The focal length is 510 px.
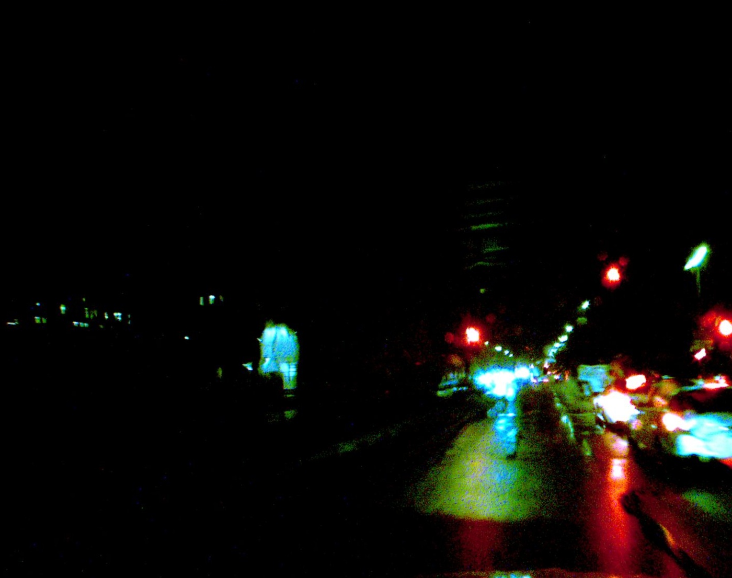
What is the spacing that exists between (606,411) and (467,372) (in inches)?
417

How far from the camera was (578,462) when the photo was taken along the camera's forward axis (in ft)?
24.8

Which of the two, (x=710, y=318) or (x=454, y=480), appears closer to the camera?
(x=454, y=480)

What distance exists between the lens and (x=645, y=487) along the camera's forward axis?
582cm

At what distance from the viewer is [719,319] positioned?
3351 centimetres

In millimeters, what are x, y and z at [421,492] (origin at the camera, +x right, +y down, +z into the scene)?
(679, 2620, 6454)

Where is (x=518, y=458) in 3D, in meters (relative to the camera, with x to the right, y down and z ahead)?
(2.65, 2.94, 8.49)

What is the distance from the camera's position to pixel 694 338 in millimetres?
34191

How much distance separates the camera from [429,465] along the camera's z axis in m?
8.34

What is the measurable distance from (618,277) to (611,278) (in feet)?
1.28

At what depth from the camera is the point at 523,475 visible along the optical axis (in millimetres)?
6894

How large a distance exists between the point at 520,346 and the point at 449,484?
5022 cm

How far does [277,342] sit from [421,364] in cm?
654

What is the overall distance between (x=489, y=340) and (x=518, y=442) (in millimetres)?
50265

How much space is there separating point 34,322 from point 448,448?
86.3 ft

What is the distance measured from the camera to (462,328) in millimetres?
23333

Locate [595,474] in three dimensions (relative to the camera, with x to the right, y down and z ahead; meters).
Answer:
(3.28, 2.62, 6.63)

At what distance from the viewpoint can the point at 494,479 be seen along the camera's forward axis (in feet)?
22.3

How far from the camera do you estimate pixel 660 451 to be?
6959 millimetres
